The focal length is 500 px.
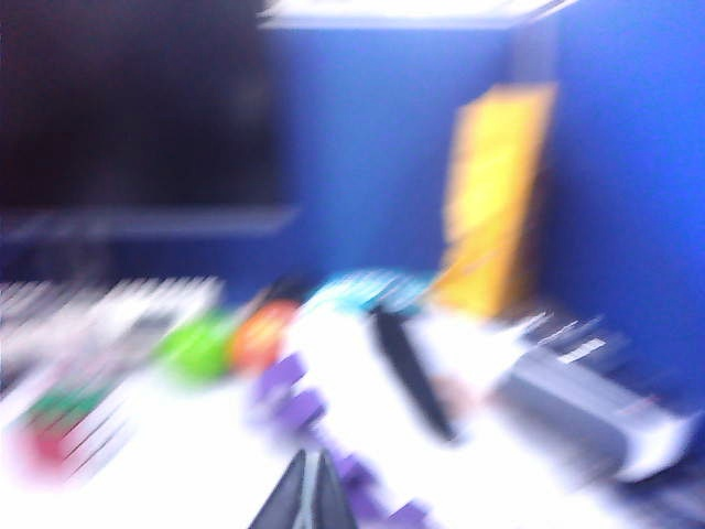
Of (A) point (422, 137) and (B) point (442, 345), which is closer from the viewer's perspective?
(B) point (442, 345)

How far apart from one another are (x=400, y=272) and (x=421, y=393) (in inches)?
14.80

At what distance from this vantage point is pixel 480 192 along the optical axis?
0.590 m

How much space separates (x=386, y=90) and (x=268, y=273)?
1.052ft

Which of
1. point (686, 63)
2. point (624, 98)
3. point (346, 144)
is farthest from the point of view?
point (346, 144)

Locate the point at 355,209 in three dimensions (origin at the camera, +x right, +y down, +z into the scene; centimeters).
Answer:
(-0.5, -8.0, 75.5)

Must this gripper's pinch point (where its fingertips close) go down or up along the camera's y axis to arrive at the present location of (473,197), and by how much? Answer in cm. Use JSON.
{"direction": "up", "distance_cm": 11.5}

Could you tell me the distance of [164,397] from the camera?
545 mm

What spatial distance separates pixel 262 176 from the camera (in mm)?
606

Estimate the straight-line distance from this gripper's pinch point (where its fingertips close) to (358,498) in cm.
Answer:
26.7

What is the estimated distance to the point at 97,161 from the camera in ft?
1.904

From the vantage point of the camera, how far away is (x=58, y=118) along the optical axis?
0.563 meters

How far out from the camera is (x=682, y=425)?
0.344 metres

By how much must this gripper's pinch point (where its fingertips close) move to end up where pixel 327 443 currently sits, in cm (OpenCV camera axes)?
(-1.5, 10.0, 28.4)

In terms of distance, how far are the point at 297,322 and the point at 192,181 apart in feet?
0.727

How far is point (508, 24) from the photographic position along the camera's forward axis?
70.5 centimetres

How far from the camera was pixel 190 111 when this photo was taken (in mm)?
575

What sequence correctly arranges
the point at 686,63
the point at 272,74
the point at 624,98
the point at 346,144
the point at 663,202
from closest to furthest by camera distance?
the point at 686,63 < the point at 663,202 < the point at 624,98 < the point at 272,74 < the point at 346,144

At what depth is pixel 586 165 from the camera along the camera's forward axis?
585 millimetres

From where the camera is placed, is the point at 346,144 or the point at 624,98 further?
the point at 346,144

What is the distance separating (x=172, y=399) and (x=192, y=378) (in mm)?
32

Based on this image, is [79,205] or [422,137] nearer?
[79,205]

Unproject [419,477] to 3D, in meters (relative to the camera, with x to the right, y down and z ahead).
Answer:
(0.041, 0.144, 0.338)

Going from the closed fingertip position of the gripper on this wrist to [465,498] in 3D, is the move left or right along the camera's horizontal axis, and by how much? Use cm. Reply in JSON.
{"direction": "right", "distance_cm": 7.9}

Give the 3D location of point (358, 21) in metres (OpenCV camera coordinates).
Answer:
(0.000, -0.327, 0.682)

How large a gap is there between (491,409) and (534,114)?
32.6cm

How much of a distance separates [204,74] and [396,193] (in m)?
0.316
